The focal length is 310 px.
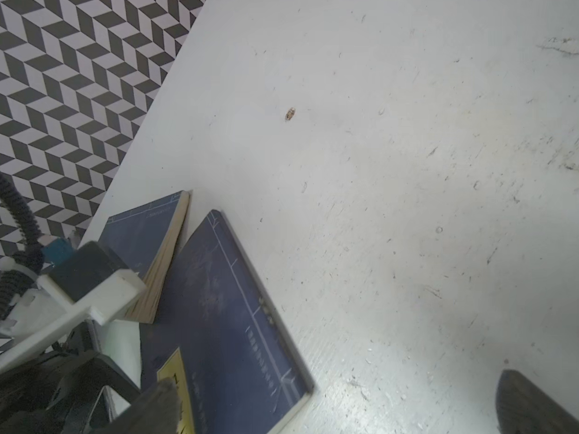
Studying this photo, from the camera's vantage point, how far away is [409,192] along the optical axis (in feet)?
0.61

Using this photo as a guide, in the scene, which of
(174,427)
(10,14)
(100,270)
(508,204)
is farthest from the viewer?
(10,14)

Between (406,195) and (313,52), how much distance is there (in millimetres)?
170

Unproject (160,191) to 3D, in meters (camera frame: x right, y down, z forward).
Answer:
(-0.157, -0.029, 0.387)

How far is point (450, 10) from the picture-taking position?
20.8 centimetres

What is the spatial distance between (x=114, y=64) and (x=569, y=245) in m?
0.58

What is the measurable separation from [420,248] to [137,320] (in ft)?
0.86

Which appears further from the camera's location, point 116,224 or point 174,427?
point 116,224

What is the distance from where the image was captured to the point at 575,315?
0.416ft

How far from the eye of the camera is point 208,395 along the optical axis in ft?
0.76

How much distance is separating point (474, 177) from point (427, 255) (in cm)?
4.7

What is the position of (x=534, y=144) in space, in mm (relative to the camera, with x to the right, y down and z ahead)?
(125, -35, 154)

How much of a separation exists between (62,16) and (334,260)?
492 millimetres

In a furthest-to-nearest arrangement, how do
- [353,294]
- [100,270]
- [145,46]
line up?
[145,46], [100,270], [353,294]

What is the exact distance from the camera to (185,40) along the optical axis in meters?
0.49

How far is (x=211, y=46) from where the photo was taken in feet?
1.42

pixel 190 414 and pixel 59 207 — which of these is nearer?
pixel 190 414

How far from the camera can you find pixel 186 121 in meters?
0.40

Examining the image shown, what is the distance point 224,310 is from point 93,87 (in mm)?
427

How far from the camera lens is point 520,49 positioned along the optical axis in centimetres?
17.2

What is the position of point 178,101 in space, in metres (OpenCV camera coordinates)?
(-0.153, -0.149, 0.435)

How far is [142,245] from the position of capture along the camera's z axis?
345 millimetres

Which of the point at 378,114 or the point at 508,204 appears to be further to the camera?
the point at 378,114
